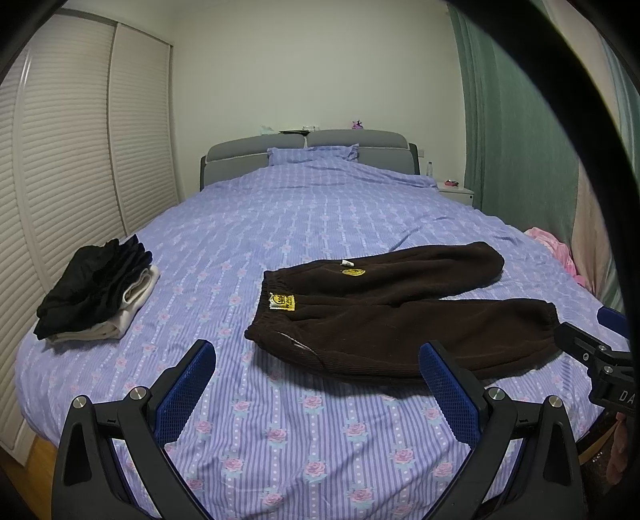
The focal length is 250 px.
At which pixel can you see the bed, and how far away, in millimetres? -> column 320, row 460, 212 mm
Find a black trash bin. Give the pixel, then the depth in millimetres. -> No black trash bin in this image.
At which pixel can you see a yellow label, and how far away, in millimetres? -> column 282, row 302, 373 mm
